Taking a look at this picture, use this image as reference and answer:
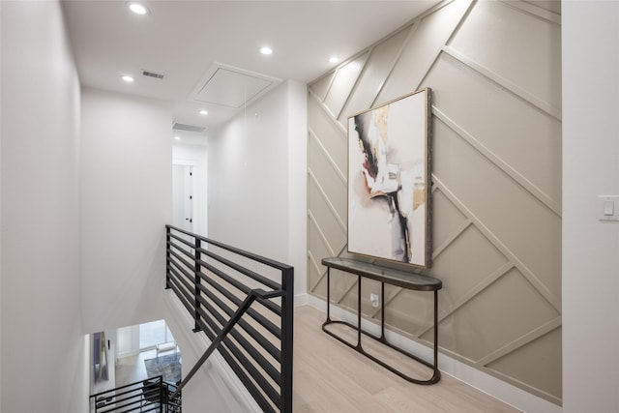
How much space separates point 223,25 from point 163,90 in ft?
6.25

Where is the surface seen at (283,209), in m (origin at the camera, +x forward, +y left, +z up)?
(3.64, 0.31, -0.03)

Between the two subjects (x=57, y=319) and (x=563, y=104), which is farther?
(x=57, y=319)

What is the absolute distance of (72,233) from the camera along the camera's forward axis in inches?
122

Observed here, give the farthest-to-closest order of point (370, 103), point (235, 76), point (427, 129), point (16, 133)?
point (235, 76), point (370, 103), point (427, 129), point (16, 133)

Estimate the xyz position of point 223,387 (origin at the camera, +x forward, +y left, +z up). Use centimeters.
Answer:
(213, 60, -126)

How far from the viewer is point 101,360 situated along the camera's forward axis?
6750 mm

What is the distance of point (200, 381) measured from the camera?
253cm

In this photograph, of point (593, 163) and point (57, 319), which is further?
point (57, 319)

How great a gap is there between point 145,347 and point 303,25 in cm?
914

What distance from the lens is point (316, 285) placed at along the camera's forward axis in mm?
3541

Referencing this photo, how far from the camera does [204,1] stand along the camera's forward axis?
2.23m

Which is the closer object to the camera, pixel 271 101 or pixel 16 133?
pixel 16 133

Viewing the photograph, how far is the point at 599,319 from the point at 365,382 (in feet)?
4.46

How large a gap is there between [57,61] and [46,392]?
219 centimetres

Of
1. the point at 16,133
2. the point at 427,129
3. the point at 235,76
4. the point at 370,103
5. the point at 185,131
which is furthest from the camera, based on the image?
the point at 185,131

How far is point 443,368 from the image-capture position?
2.21 metres

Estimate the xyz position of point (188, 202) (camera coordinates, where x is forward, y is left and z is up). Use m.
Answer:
(7.12, 2.83, 0.09)

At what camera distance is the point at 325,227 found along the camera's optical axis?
135 inches

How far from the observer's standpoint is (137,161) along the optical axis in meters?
4.27

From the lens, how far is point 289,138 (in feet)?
11.8

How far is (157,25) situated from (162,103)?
2102mm

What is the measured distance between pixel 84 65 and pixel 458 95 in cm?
375
